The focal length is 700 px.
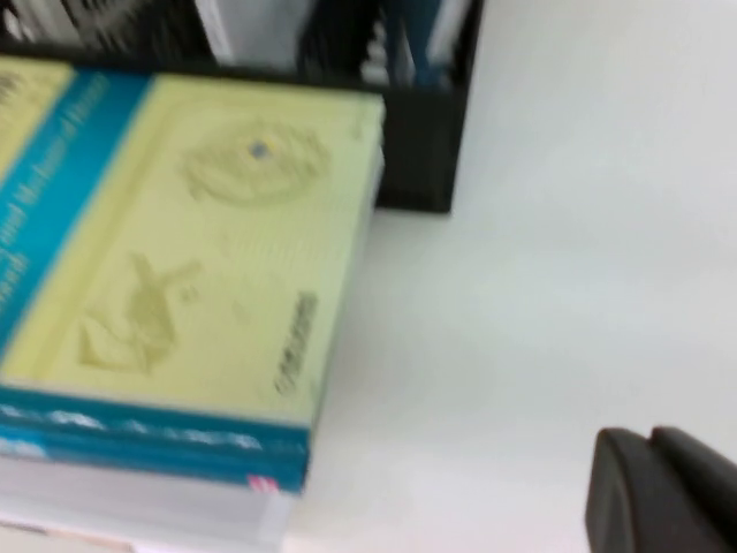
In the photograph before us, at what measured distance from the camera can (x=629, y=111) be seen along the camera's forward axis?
0.45 meters

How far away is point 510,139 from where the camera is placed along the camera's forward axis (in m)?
0.43

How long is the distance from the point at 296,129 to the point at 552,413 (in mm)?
178

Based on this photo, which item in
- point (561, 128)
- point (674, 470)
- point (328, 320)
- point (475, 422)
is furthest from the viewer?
point (561, 128)

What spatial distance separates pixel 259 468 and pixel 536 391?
15.7 centimetres

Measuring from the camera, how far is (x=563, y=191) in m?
0.41

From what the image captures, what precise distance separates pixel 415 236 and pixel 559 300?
85mm

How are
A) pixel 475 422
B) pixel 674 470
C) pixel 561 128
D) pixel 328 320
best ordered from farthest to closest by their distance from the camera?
pixel 561 128 → pixel 475 422 → pixel 328 320 → pixel 674 470

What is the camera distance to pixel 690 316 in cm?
36.1

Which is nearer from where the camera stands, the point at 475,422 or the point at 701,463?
the point at 701,463

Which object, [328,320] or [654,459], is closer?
[654,459]

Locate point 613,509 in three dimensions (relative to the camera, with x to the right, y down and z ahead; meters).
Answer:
(0.037, 0.033, 0.105)

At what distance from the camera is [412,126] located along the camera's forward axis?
0.35 m

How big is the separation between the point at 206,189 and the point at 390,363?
0.12 metres

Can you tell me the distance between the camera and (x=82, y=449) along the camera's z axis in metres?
0.24

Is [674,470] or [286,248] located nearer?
[674,470]

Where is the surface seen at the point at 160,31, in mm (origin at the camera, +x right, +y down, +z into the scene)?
(-116, -147, 398)

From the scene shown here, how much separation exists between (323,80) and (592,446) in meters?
0.21

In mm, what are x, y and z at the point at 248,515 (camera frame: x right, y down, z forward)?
(-43, 81, 254)

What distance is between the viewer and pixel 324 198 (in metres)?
0.30

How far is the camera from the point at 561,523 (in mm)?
301

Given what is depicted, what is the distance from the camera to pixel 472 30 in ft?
1.17

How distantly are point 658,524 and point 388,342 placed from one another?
269 mm
